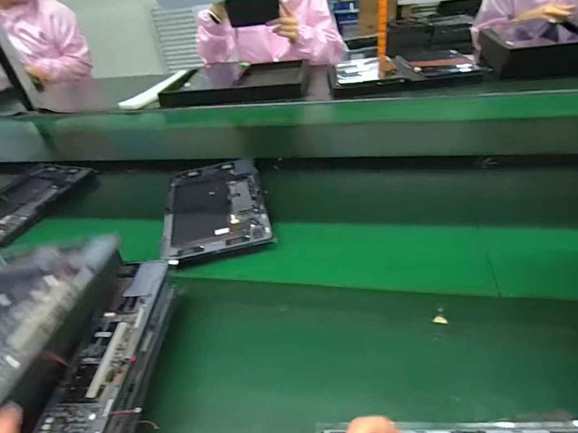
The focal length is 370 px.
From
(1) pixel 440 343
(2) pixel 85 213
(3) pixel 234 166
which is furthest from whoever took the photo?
(2) pixel 85 213

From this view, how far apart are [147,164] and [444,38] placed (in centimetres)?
202.8

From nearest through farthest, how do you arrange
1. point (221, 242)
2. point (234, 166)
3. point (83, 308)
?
1. point (83, 308)
2. point (221, 242)
3. point (234, 166)

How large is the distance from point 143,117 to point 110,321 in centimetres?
91.0

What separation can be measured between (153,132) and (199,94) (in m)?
0.218

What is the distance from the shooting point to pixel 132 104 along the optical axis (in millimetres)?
1122

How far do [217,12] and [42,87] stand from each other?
1082 millimetres

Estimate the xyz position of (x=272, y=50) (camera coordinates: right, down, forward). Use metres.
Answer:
(-0.057, -0.585, 1.301)

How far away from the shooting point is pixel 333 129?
3.789ft

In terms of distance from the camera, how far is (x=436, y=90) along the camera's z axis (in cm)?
95.7

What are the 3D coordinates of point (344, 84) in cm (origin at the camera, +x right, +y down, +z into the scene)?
(14.8, -35.3, 99.2)

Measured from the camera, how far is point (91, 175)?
0.813m

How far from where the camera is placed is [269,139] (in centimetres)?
125.6

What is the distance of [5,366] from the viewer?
0.849ft

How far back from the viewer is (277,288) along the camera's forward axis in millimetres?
479

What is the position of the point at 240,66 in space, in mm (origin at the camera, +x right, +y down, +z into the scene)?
(-173, -535, 1318)

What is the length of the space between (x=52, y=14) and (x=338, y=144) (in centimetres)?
140.5

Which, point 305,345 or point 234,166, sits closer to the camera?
point 305,345

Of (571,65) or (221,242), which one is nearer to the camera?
(221,242)

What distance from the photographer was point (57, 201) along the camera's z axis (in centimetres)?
77.0

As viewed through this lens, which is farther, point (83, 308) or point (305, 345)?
point (305, 345)

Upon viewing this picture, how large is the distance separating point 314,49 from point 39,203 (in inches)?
36.22

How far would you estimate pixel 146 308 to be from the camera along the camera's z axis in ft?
1.243
